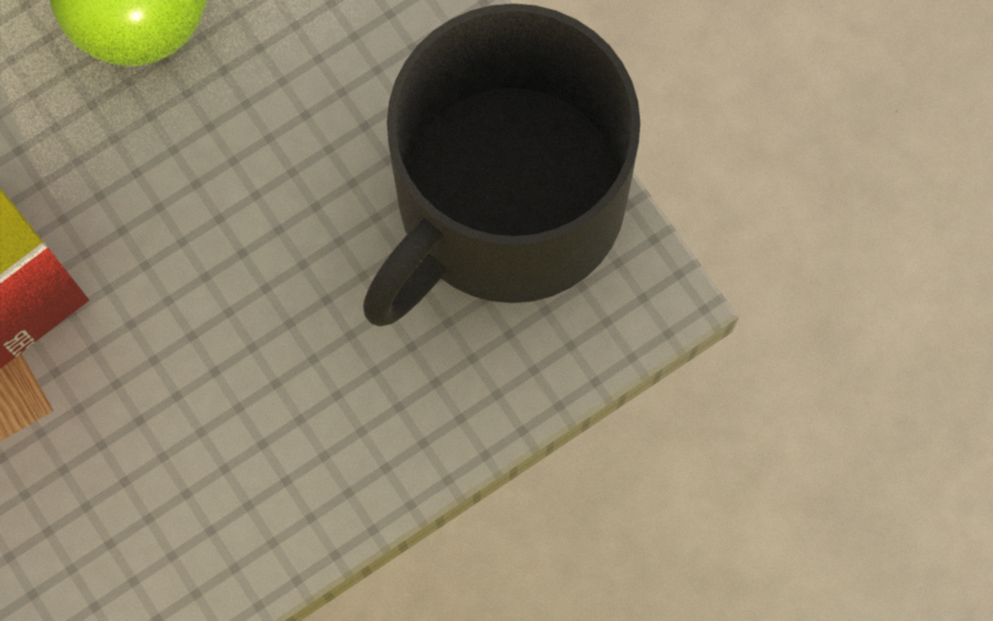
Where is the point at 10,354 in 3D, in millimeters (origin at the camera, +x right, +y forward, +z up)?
(-183, 785, -17)

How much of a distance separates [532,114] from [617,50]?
787 millimetres

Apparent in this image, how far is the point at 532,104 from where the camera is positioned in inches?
31.97

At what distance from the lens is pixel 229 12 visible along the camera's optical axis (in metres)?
0.826

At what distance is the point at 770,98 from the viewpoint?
5.167 ft

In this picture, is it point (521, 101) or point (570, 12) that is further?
point (570, 12)

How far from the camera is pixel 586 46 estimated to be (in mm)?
745

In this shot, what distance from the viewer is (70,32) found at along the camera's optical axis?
2.583ft

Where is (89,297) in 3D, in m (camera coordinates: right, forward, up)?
(-0.156, 0.798, 0.005)

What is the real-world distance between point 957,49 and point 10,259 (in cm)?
102.3

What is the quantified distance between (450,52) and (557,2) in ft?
2.794

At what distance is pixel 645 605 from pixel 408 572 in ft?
0.559

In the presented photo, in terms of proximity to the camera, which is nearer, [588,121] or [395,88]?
[395,88]

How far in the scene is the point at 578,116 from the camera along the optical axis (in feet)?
2.660

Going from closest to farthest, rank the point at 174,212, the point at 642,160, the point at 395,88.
the point at 395,88 < the point at 174,212 < the point at 642,160

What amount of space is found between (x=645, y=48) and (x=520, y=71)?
0.803 m

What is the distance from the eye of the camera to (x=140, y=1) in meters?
0.773

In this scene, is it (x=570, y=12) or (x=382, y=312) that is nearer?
(x=382, y=312)

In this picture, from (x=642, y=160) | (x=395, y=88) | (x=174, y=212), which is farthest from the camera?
(x=642, y=160)

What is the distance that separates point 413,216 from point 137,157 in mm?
130

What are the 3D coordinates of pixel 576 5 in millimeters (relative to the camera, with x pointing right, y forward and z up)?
(61, 1593, 234)

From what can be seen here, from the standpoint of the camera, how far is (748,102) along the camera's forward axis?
1.574 metres

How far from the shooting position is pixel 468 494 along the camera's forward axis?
2.561ft
